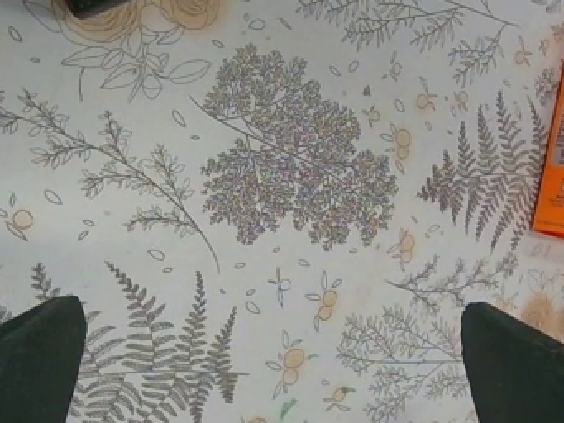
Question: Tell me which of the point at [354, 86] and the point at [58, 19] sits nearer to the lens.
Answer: The point at [58, 19].

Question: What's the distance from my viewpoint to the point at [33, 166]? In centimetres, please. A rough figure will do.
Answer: About 25 centimetres.

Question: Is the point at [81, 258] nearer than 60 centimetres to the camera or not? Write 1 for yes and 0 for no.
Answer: 1

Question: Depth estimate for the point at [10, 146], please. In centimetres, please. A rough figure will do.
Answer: About 24 centimetres.

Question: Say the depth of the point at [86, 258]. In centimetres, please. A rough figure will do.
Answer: About 26 centimetres.

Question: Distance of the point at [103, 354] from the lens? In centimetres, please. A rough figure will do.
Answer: About 27 centimetres.

